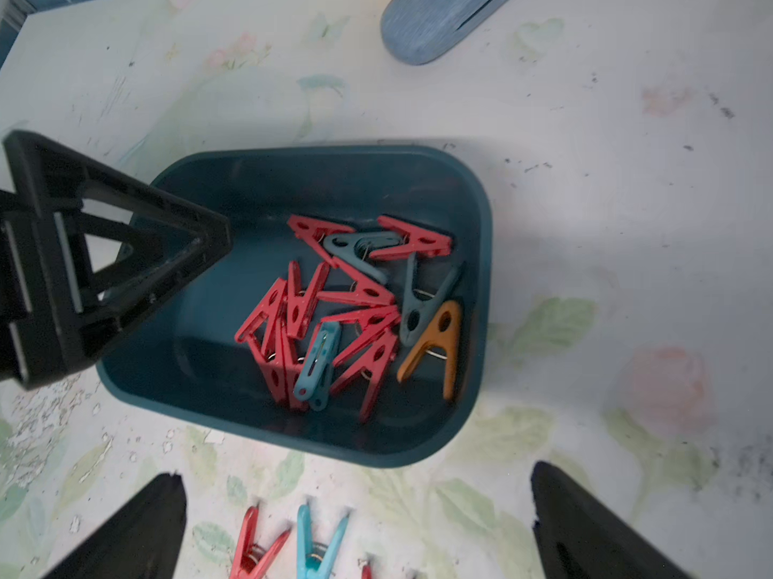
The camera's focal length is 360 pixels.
fingertip move to the blue clothespin at 312,568 (centimeters; positive means right and up and forward):
(-2.2, -15.0, 5.6)
which closer to hand, the orange clothespin at 440,335 or the red clip at 430,243:
orange clothespin
